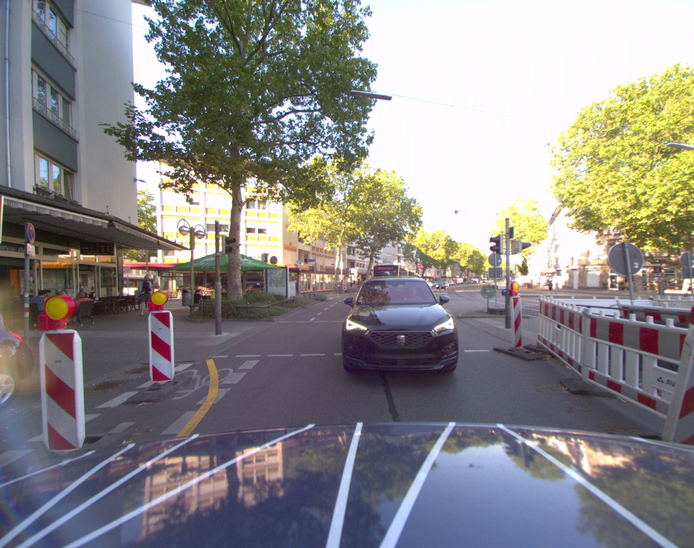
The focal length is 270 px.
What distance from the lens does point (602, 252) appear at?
38.3m

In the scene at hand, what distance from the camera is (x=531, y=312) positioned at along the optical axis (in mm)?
5072

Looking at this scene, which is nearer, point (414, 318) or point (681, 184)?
point (414, 318)

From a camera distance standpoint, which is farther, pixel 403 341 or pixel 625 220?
pixel 625 220

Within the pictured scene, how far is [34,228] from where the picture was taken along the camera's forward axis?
1003cm

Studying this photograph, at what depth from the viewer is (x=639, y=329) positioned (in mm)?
2709

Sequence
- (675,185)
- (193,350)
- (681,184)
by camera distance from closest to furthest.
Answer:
1. (193,350)
2. (681,184)
3. (675,185)

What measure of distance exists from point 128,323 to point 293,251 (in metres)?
25.1

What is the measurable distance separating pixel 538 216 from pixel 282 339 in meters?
60.7

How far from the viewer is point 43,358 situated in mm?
2305

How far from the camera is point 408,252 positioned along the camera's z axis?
248 ft

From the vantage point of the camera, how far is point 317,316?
12.9 m

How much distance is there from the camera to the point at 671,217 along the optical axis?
2393 centimetres

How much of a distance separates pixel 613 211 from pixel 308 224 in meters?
29.3

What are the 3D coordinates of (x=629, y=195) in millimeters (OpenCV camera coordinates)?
(25216, -6942, 23489)

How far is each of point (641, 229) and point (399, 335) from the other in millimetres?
37640

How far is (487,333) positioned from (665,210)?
29.1m

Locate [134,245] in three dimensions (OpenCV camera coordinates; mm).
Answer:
(-11048, -1476, 14907)

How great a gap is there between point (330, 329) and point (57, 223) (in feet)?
31.2

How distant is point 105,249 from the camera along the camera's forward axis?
1292cm

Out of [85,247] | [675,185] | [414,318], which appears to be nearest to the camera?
[414,318]

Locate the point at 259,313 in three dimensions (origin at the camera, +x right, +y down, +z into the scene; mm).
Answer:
(-3460, 1590, 11025)
